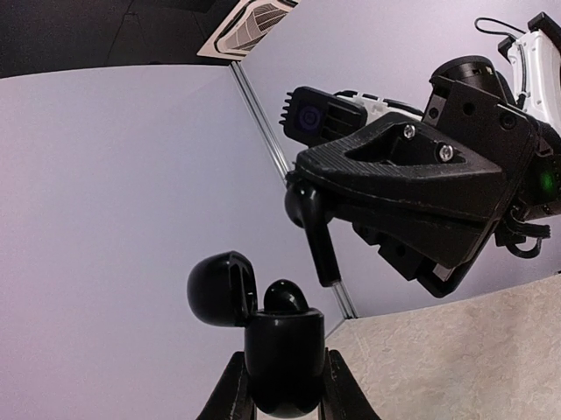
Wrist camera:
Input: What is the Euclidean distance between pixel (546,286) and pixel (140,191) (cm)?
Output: 90.9 cm
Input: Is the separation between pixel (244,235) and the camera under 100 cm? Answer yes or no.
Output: Yes
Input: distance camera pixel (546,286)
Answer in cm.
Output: 45.2 cm
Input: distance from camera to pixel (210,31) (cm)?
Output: 263.1 cm
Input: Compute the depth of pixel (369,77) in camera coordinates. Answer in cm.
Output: 72.9 cm
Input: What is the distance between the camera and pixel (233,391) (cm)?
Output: 6.8 cm
